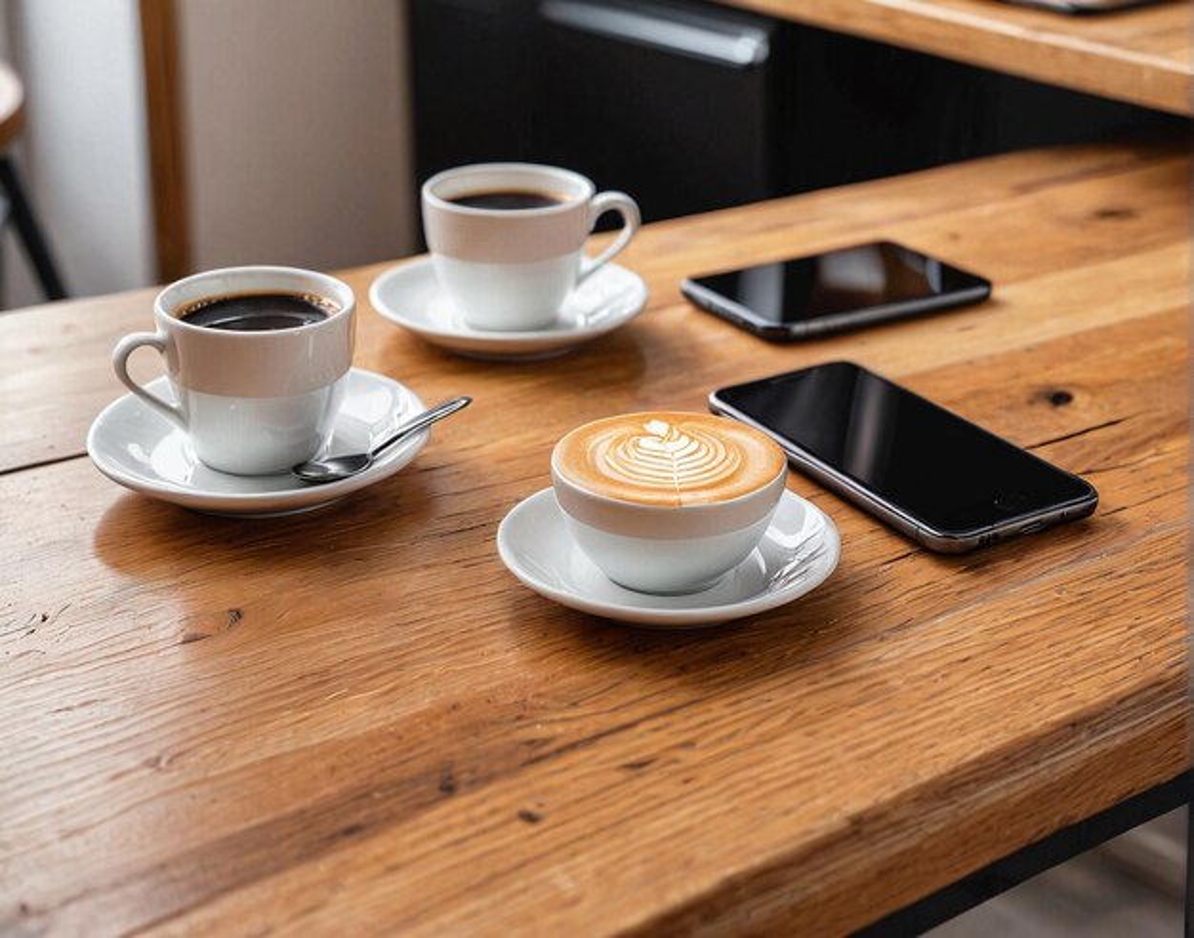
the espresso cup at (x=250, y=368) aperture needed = 9 centimetres
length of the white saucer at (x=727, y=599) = 12 centimetres
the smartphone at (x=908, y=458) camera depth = 101 centimetres
